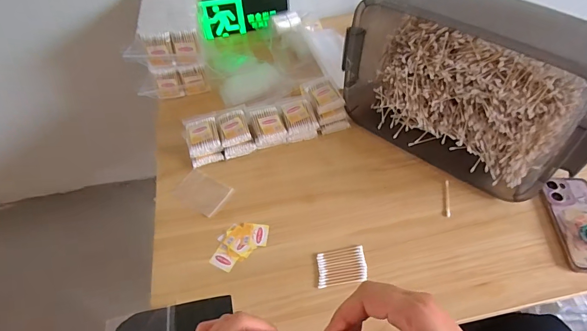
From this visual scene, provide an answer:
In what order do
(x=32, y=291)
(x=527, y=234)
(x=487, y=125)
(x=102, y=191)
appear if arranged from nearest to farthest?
(x=527, y=234), (x=487, y=125), (x=32, y=291), (x=102, y=191)

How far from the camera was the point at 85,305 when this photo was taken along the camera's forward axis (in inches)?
51.07

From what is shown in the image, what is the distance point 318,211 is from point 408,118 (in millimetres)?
258

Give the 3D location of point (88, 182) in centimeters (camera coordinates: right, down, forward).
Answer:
(-100.0, 8.1, 179.4)

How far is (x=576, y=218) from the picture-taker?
575mm

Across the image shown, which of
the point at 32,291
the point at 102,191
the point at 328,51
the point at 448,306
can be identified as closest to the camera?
the point at 448,306

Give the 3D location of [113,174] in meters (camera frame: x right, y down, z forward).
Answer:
(-0.897, 0.043, 1.831)

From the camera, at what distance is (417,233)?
22.81 inches

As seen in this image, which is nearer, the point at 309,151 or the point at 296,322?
the point at 296,322

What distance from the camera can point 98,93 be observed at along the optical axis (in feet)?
5.71

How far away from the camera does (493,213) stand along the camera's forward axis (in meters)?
0.60

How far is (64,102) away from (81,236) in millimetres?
729

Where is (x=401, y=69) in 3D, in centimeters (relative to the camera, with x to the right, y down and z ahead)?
(19.9, -17.6, 67.4)

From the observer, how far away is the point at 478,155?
2.149 ft

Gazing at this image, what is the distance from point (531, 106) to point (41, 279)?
1418 mm

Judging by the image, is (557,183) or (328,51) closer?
(557,183)

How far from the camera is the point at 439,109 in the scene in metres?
0.66

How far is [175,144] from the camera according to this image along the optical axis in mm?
764

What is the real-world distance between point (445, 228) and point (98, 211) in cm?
124.7

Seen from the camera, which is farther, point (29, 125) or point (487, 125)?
point (29, 125)

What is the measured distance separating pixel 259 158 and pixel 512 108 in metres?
0.43

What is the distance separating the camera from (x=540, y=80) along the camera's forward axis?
1.949 feet

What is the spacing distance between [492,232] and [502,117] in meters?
0.19
